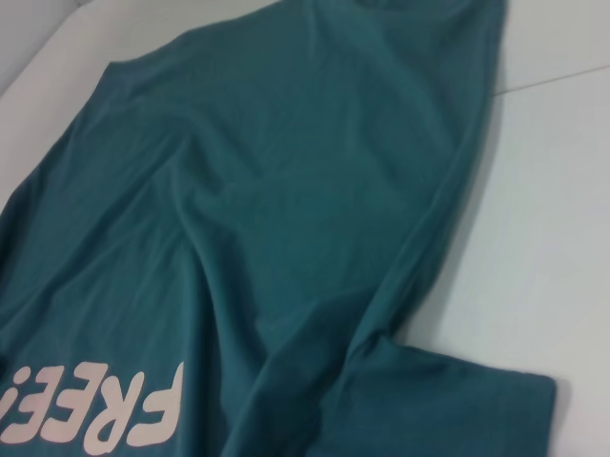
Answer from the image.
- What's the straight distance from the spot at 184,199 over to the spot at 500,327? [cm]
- Somewhere around 27.0 cm.
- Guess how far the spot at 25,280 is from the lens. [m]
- Approximately 0.504 m.
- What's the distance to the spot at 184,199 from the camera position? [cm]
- 44.7 cm.
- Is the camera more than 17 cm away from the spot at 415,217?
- Yes
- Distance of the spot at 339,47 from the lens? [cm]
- Its depth is about 49.3 cm.
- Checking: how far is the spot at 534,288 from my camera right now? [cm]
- It's roughly 26.3 cm from the lens.
